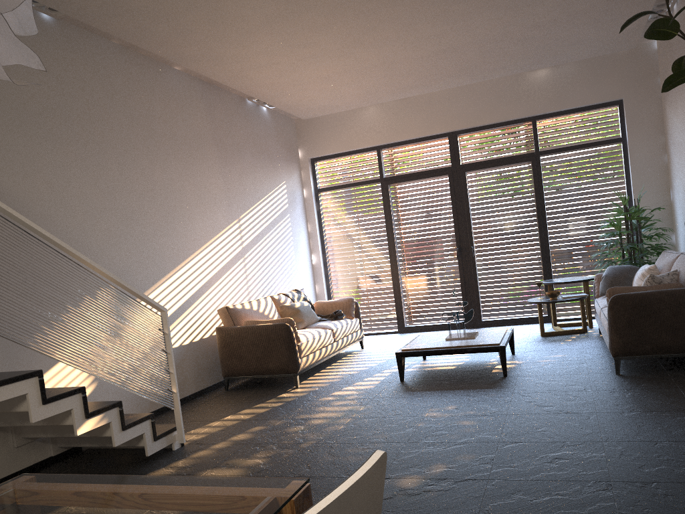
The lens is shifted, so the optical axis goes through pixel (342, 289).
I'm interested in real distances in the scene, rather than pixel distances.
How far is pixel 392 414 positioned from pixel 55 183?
3265 mm

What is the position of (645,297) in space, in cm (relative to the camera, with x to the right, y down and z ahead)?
(250, 6, 488)

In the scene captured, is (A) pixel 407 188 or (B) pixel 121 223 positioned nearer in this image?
(B) pixel 121 223

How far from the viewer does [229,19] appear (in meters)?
5.10

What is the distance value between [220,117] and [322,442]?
4.63 meters

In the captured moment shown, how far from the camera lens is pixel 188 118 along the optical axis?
6603 mm

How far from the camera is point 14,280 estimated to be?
10.5ft

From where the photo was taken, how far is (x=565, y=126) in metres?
8.22

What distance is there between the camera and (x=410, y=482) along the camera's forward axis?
10.7 ft

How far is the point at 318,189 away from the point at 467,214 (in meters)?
2.41

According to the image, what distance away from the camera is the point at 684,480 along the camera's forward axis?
287 cm

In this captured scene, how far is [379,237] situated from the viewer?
9.28m

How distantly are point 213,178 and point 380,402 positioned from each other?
3487 millimetres

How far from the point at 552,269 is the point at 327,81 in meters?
4.09

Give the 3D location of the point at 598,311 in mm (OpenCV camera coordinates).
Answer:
(2716, 233, 6287)

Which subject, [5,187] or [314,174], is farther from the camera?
[314,174]

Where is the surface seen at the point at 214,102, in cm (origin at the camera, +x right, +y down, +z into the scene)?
(-155, -227, 716)

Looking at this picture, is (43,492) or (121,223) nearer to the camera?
(43,492)

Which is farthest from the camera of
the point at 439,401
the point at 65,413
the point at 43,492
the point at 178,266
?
the point at 178,266

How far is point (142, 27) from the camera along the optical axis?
16.5 ft

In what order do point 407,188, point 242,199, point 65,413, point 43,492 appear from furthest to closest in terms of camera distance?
1. point 407,188
2. point 242,199
3. point 65,413
4. point 43,492

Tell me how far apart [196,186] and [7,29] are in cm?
571

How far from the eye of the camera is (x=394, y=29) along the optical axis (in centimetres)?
577
